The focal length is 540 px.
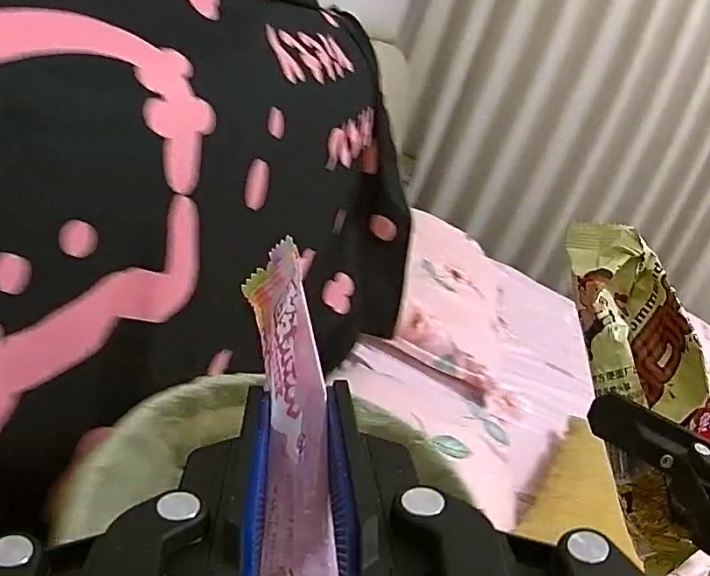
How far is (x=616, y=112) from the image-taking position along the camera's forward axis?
171.8 cm

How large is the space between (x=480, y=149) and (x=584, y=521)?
4.813ft

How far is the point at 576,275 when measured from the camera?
21.5 centimetres

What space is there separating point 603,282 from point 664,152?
1942 millimetres

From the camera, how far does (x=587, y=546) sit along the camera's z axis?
72 millimetres

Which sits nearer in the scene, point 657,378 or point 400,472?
point 400,472

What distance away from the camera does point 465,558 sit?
7.0 centimetres

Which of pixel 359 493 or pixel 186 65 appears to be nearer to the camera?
pixel 359 493

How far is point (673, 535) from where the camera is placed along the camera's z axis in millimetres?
168

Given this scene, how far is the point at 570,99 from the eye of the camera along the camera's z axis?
1.74m

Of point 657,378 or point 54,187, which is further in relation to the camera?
point 54,187

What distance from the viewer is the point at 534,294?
1600mm

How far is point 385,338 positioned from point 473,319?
0.842ft

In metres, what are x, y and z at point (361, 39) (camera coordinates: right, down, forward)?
(0.021, -0.450, 0.903)

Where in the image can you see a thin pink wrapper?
(289, 554)

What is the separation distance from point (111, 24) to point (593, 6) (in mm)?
1815

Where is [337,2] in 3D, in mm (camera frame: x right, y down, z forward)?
(-23, -556, 941)

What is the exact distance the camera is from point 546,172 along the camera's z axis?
6.196ft
